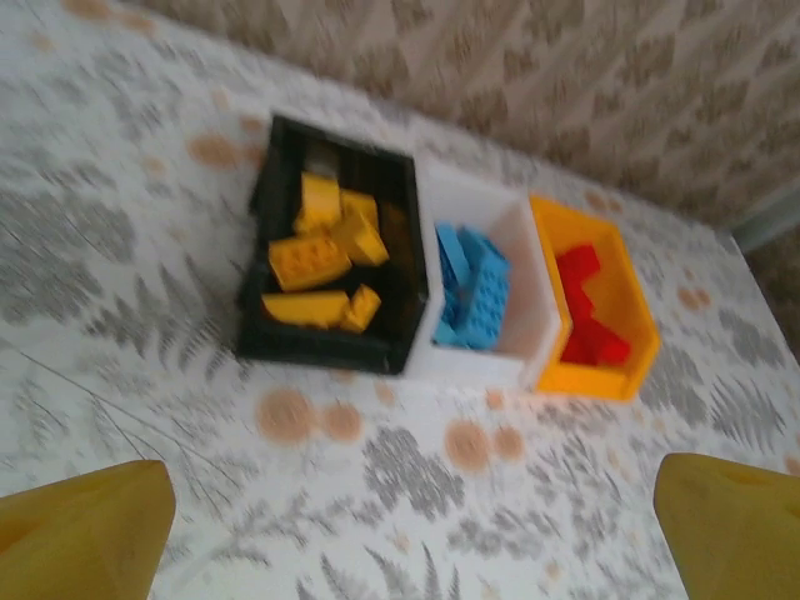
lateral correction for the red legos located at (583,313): right
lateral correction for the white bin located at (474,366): right
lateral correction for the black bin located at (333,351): left
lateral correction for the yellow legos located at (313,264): left
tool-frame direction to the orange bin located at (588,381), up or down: down
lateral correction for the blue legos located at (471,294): right
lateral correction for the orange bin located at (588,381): right
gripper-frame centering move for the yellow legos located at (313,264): 7.3 cm left; 6.7 cm down
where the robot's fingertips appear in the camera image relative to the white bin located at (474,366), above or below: below
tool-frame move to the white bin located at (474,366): 5.1 cm right; 13.8 cm down; 24.7 cm forward
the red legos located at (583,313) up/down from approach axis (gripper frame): 13.9 cm down
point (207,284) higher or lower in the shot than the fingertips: higher
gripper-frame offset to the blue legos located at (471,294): 5.4 cm right; 10.2 cm down; 30.2 cm forward
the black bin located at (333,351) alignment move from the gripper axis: 5.1 cm left; 10.4 cm down
